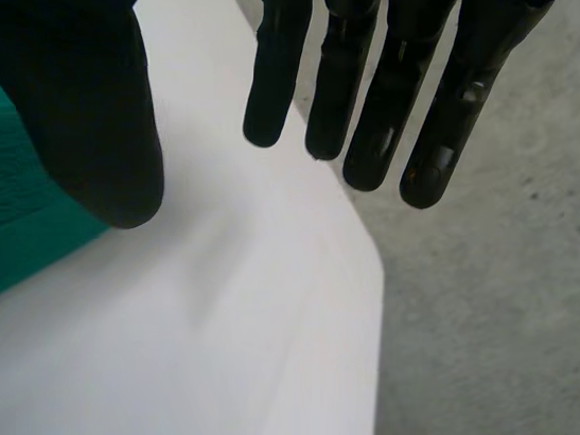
**What's the depth of point (54, 397) in this frame in cm?**
13.3

**Which one is less deep in the scene, point (206, 406) or point (575, 42)?**
point (206, 406)

**Depth estimate for point (459, 407), please. I need it in cm.**
68.3

**How far would I have to move to get from point (206, 406) to point (459, 407) in a straight line in cm?**
62.7

**distance from point (575, 42) to point (54, 397) in cm?**
55.2

**Who's closer to the camera, point (69, 354) or point (332, 343)?**
point (69, 354)

**What's the depth to point (110, 345) in cm?**
15.8

